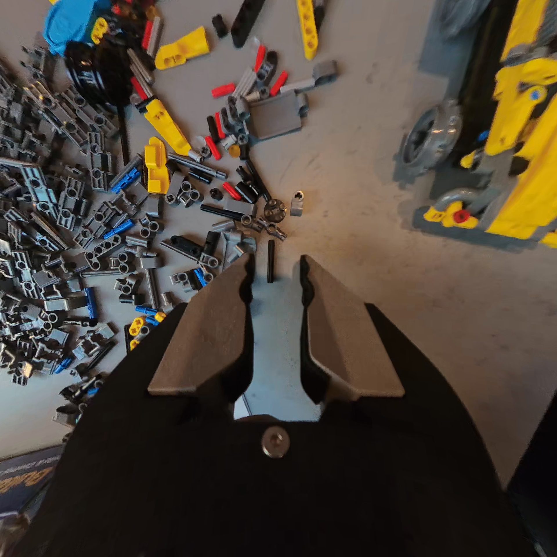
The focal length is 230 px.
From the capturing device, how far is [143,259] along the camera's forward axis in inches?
6.68

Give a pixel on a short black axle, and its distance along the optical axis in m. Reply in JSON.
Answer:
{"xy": [270, 260], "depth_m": 0.169}

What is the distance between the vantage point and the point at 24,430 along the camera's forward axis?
198 millimetres

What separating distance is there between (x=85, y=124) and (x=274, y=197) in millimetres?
141

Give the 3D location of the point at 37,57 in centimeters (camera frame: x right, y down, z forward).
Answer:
(-16.3, -14.9, 15.8)

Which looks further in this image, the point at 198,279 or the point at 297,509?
the point at 198,279

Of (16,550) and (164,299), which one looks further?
(164,299)

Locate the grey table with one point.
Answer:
(376, 301)

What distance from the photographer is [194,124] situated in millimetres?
165

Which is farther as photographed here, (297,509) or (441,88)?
(441,88)

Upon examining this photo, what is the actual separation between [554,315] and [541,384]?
0.053 meters

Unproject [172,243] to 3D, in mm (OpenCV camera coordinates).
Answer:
(-76, -25, 167)

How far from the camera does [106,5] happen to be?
0.506ft

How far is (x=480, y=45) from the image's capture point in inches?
5.13

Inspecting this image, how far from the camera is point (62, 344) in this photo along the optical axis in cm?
18.1

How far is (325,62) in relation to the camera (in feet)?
0.492

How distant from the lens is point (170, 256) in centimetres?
17.6

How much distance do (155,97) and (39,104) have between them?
7.3cm

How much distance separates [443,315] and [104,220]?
0.255 metres
